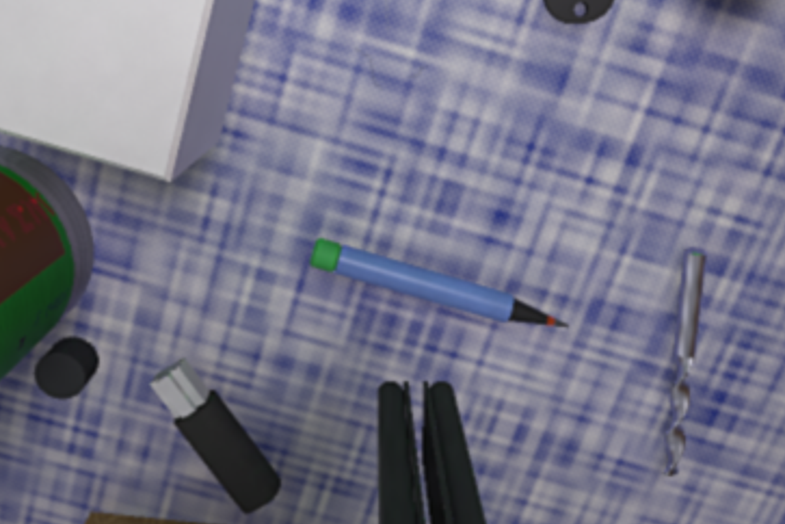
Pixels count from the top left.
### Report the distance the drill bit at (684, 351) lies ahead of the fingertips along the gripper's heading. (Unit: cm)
7.9 centimeters.

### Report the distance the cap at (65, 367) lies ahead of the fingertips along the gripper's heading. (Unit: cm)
8.1 centimeters.

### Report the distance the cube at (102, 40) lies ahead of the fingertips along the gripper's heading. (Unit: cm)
3.5 centimeters.

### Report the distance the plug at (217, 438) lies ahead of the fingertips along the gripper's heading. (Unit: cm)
7.9 centimeters.

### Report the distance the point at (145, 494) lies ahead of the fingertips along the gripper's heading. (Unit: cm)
9.4 centimeters.

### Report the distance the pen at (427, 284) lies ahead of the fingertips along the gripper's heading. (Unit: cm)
7.8 centimeters.

